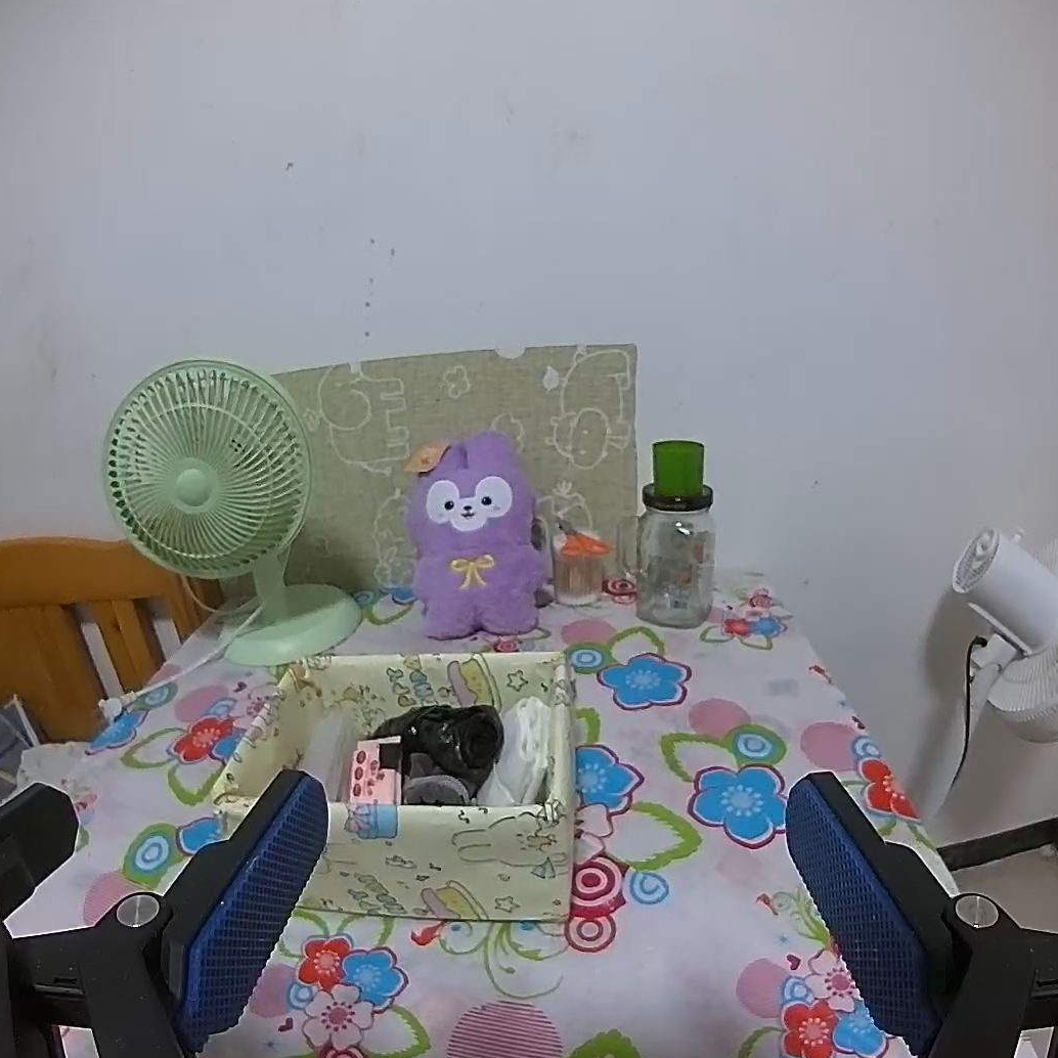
Would a 6 cm slot accommodate the purple plush toy at pixel (477, 577) widthwise? (yes/no)
No.
Is it the pale yellow patterned fabric box at pixel (499, 864) or the green fan at pixel (204, 443) that's farther from the camera?
The green fan is further.
How far is the purple plush toy at pixel (477, 577) from me, looking through this camera?
Maybe 63.0 cm.
What's the length of the vector from the pale yellow patterned fabric box at pixel (499, 864) to the purple plush toy at pixel (477, 577)?
Around 36.7 cm, point to point.
